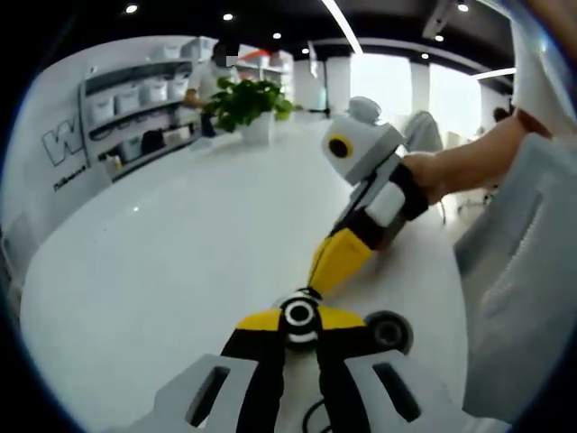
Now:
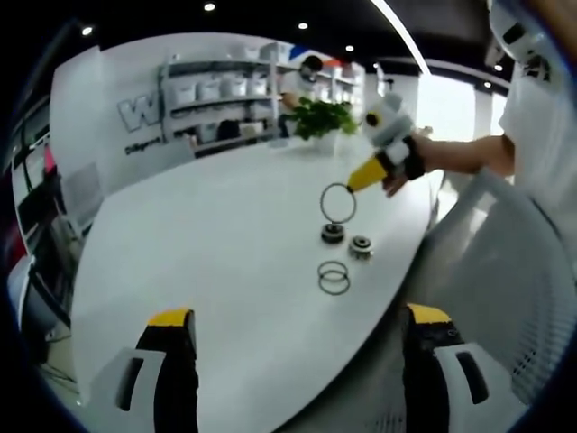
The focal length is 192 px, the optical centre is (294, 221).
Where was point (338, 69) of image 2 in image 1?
[265, 59]
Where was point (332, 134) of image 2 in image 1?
[263, 119]
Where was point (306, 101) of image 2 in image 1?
[227, 84]
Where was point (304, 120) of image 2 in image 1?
[226, 107]
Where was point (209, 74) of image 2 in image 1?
[129, 83]
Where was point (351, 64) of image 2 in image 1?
[278, 52]
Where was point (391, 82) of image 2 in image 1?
[325, 60]
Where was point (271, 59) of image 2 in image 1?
[193, 56]
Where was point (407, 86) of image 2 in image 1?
[338, 67]
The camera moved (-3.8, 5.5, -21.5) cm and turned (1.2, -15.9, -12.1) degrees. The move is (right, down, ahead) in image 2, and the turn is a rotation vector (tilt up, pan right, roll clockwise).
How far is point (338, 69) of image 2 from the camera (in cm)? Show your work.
Same point in image 1: (265, 59)
Lens distortion: too large to triangulate
Estimated depth ≈ 279.7 cm
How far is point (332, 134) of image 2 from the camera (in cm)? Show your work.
Same point in image 1: (263, 119)
Lens distortion: too large to triangulate
Estimated depth ≈ 89.1 cm
